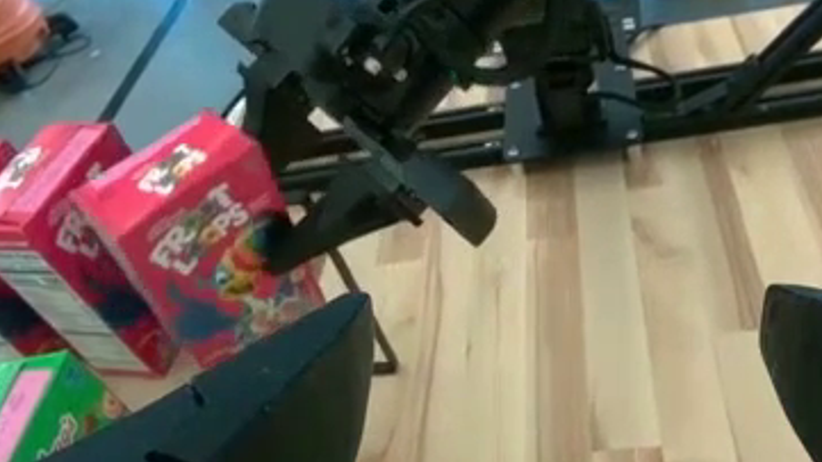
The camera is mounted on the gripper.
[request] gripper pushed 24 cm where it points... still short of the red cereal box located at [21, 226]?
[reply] nope
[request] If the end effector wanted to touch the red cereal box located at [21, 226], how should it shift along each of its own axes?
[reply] Using the gripper's own axes, the move from the fingertips to the red cereal box located at [21, 226] is 21.4 cm left, 6.4 cm down and 19.2 cm forward.
